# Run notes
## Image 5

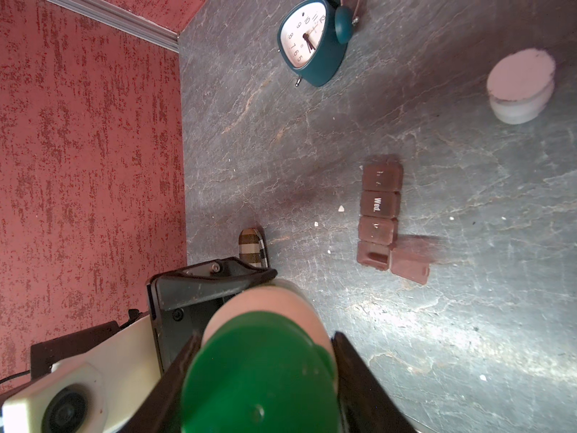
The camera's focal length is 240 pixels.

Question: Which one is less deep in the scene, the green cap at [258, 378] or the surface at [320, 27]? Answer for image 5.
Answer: green cap at [258, 378]

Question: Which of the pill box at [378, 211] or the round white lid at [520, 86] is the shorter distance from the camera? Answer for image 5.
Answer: round white lid

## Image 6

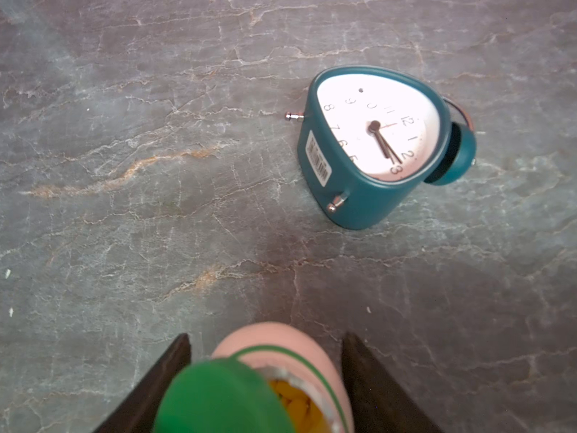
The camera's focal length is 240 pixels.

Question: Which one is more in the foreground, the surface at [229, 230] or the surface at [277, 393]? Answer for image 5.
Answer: surface at [277, 393]

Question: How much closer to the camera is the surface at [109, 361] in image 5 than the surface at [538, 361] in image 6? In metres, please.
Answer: 0.023

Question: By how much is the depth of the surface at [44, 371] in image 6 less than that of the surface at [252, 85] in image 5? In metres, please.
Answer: 0.321

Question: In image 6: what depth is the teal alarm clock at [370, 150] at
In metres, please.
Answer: 0.149

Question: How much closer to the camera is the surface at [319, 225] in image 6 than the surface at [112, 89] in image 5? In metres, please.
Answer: 0.418

